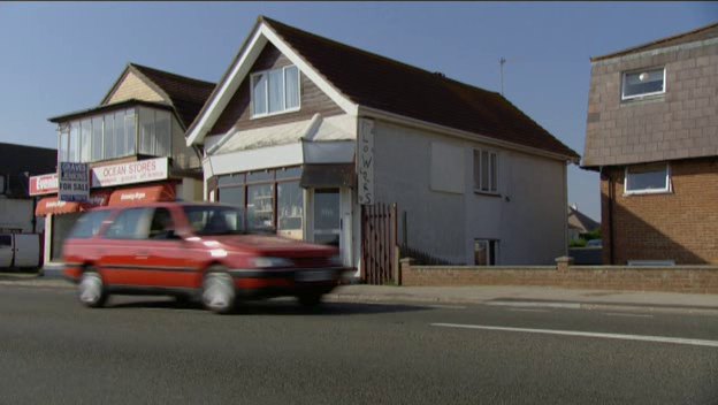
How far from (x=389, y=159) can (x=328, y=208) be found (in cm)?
217

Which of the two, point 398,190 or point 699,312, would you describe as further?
point 398,190

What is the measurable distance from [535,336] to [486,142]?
50.1 ft

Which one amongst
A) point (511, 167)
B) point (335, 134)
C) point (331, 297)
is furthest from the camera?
point (511, 167)

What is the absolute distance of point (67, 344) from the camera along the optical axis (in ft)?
27.4

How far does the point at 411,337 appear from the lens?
838cm

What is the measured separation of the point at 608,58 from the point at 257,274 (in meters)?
13.8

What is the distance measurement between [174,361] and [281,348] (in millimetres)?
1195

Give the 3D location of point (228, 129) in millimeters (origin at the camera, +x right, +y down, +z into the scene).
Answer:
(-4087, -2287, 22797)

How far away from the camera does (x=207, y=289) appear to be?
10938 mm

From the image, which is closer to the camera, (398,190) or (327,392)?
(327,392)

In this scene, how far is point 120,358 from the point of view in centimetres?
744

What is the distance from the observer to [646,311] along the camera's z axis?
12.0 m

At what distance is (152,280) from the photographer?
11.5m

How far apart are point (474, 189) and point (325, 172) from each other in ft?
19.4

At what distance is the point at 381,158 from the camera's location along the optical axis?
19.7 metres

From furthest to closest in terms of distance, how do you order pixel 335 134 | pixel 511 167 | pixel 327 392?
pixel 511 167
pixel 335 134
pixel 327 392

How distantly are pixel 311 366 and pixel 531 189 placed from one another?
1966 cm

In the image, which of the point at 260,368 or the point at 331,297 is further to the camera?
the point at 331,297

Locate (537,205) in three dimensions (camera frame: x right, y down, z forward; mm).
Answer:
(6302, 101, 25656)

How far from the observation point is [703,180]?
1841cm

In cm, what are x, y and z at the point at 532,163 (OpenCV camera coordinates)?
(610, -136, 2564)

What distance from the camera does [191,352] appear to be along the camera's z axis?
7.64 m
